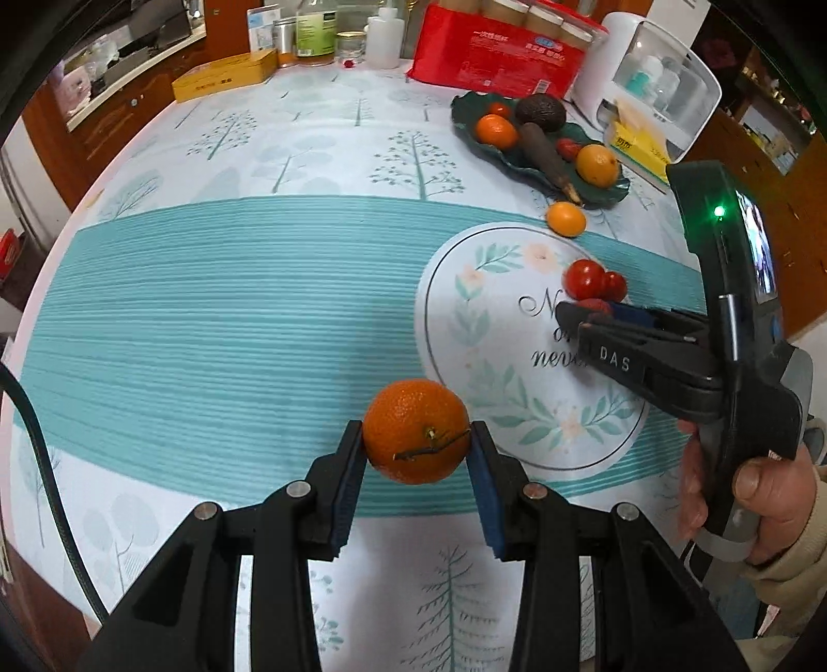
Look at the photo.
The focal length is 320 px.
From the image, the width of the small orange fruit at pixel (414,425) is estimated at 0.038 m.
The camera is separated from the small orange fruit at pixel (414,425) by 0.101 m.
Relative to the camera, the avocado at pixel (544,110) sits at a depth of 0.300 m.
